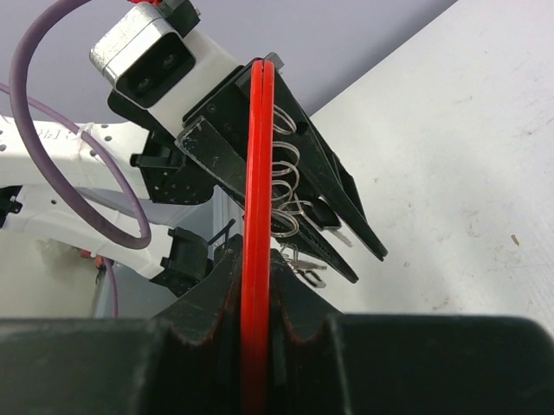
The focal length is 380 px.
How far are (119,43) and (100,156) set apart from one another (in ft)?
0.576

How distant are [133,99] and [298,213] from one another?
11.0 cm

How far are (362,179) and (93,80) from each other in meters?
0.476

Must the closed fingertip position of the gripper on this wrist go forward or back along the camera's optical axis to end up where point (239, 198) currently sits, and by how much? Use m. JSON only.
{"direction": "forward", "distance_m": 0.097}

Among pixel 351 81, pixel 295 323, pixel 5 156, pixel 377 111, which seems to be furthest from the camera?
pixel 351 81

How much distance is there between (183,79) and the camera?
21.1cm

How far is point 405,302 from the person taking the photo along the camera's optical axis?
0.413 metres

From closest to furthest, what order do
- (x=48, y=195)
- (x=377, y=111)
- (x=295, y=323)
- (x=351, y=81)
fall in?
(x=295, y=323) < (x=48, y=195) < (x=377, y=111) < (x=351, y=81)

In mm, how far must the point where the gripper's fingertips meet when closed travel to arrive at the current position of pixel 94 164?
250

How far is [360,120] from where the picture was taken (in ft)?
1.973

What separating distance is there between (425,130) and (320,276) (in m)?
0.238

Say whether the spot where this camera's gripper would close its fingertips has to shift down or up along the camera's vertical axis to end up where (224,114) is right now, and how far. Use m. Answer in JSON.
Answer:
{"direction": "up", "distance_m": 0.070}

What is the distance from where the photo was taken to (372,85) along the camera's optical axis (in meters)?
0.622

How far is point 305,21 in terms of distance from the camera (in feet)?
1.963

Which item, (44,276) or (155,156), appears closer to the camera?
(155,156)

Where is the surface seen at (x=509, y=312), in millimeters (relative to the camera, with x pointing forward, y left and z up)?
(343, -208, -94)

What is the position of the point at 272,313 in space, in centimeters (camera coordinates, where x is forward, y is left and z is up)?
(9.1, 0.1, -2.6)

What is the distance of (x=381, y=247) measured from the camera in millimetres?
201

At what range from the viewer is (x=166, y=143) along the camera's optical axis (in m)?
0.320

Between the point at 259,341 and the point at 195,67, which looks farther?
the point at 195,67

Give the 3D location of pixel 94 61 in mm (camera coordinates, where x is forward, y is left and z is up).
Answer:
(180, 90, 72)

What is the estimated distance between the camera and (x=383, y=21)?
2.001 feet

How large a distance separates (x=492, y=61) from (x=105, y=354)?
56.8 cm

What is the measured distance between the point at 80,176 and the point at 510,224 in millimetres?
420

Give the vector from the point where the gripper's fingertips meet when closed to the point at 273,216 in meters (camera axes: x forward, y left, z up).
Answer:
(0.074, -0.007, 0.013)

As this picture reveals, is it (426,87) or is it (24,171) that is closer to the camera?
(24,171)

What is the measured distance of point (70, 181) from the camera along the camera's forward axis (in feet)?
1.155
